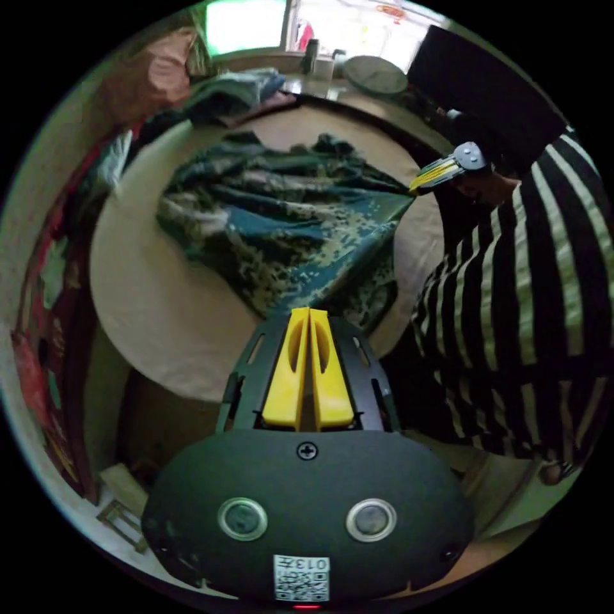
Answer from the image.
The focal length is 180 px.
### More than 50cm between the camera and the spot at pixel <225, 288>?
no

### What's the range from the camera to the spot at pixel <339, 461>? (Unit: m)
The depth is 0.043m.

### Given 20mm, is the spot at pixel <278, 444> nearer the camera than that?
no

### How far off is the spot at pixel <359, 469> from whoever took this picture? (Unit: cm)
Roughly 4.0cm from the viewpoint.

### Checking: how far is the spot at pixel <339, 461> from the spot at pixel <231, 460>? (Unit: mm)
Looks like 34mm.

